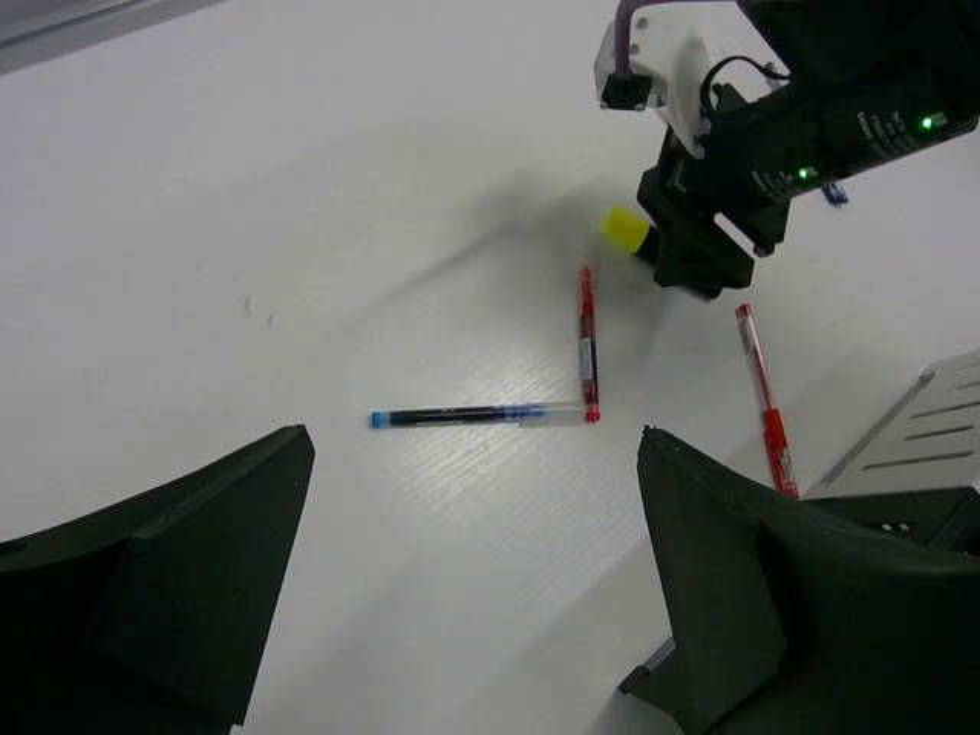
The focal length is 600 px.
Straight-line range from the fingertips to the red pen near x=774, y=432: 35.8 cm.
